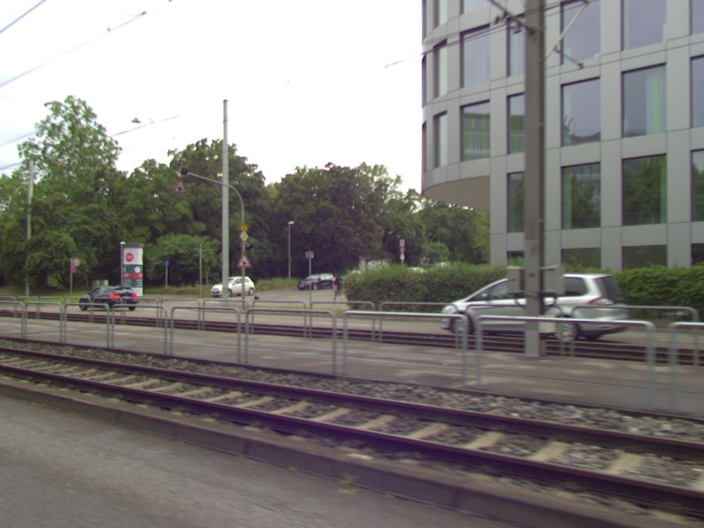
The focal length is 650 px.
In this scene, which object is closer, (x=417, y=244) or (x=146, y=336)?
(x=146, y=336)

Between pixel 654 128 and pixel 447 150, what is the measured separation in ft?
30.2

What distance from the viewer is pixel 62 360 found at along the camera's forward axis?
12302mm

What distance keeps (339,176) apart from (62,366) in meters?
59.5

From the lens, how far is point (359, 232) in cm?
6933

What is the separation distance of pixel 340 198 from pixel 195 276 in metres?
20.4

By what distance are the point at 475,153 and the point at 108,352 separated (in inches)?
894

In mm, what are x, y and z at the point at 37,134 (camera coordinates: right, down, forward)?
(-32839, -13120, 66396)

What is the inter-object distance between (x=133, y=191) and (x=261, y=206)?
13.8m

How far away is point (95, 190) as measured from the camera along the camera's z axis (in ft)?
204

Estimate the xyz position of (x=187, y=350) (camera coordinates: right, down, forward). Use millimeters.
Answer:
(-3106, 1581, 12084)

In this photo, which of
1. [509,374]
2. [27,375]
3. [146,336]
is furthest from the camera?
[146,336]

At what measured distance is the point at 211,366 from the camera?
10608 mm

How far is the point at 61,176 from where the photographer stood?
66.4 meters

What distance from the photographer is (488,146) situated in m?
31.3

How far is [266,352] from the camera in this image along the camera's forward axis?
11553 millimetres

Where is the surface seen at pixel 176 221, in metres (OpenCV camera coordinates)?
(-16.75, -3.88, 60.92)

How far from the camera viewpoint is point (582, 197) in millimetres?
35376

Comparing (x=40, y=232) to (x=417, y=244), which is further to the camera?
(x=417, y=244)

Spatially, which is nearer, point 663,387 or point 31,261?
point 663,387

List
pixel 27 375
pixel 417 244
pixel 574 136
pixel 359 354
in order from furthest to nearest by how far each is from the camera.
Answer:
pixel 417 244, pixel 574 136, pixel 359 354, pixel 27 375

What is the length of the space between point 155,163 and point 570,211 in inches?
1769

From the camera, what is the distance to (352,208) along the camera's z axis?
230 ft
